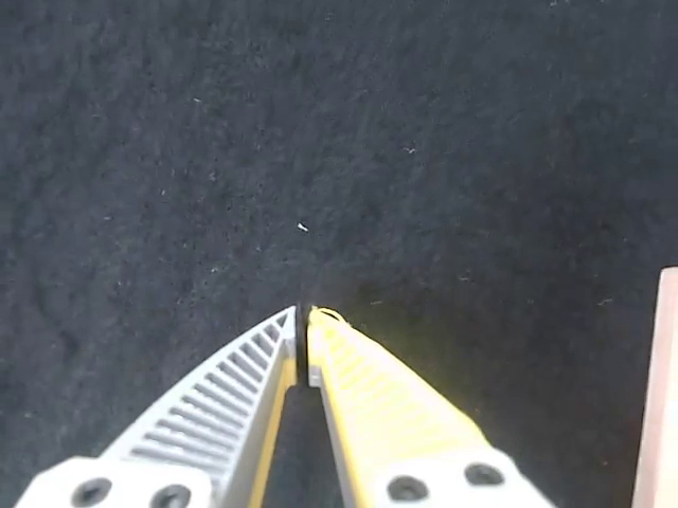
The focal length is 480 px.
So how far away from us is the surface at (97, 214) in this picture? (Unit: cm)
15.1 centimeters

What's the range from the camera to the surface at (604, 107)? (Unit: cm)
16.5 centimeters

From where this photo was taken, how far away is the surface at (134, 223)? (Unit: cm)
15.1 centimeters

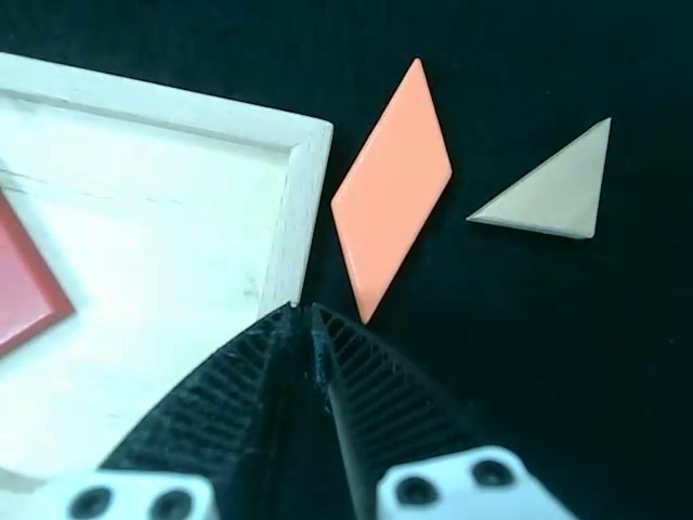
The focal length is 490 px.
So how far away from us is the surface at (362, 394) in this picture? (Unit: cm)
9.8 centimeters

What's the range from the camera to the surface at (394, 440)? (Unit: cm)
8.6 centimeters

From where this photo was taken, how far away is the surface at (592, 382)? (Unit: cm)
14.5 centimeters

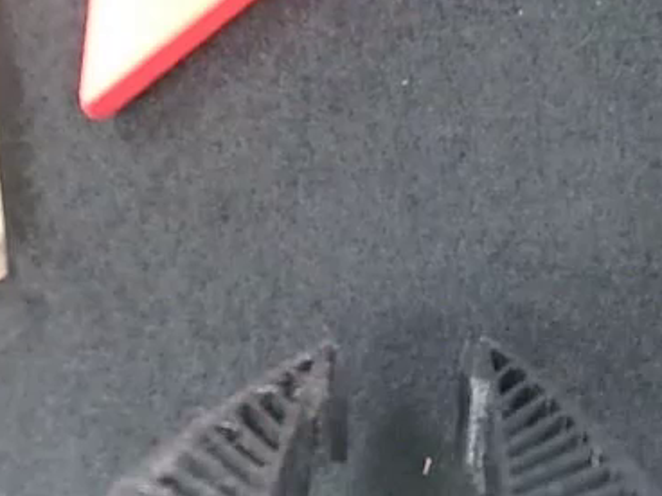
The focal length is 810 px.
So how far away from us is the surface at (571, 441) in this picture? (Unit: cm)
10.2 centimeters

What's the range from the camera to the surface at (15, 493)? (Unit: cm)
13.7 centimeters

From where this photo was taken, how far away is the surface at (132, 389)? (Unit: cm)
13.7 centimeters

